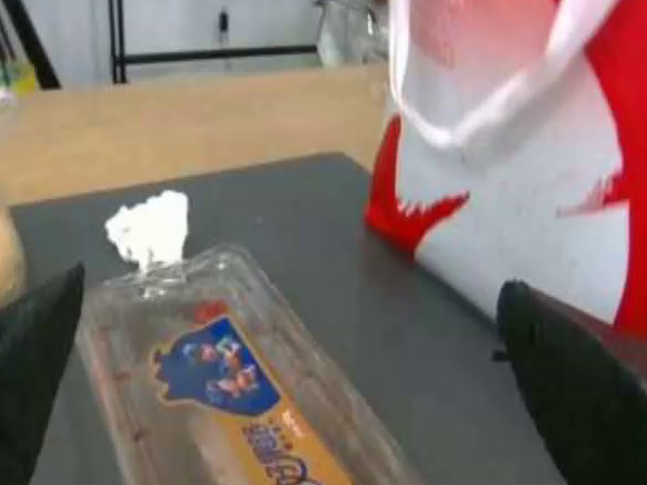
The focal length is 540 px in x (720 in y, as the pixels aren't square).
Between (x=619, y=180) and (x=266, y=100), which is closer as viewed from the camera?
(x=619, y=180)

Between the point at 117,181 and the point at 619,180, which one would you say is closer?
the point at 619,180

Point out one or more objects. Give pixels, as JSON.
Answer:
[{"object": "tray", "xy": [270, 442]}]

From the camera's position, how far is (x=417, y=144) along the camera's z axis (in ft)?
1.243

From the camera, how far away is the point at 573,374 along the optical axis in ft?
0.350

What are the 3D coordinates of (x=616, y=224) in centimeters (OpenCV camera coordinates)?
(13.3, -0.5, 26.9)

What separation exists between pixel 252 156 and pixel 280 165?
0.035 meters

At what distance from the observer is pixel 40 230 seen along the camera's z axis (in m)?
0.400

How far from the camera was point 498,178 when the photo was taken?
320 mm

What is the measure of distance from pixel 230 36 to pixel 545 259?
326.5 cm

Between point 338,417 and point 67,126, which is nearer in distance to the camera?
point 338,417

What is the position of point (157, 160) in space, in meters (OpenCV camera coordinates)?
(-0.167, -0.062, 0.529)

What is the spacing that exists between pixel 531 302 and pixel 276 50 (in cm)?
358.1

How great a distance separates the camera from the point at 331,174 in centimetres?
55.3

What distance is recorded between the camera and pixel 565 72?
0.265 meters

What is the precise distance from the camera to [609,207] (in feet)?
0.883

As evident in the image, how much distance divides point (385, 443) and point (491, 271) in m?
0.116

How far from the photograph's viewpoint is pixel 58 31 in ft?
8.955
